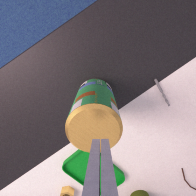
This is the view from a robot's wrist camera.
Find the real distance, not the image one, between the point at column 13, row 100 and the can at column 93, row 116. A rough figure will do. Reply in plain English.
That's roughly 203 millimetres.
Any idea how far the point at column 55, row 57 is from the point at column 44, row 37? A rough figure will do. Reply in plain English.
Looks like 35 millimetres.
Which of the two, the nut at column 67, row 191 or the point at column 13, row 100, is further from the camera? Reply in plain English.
Probably the nut at column 67, row 191.
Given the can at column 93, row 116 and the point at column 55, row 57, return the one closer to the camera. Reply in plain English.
The can at column 93, row 116 is nearer.
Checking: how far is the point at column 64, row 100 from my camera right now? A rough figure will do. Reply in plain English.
The point at column 64, row 100 sits about 276 millimetres away.
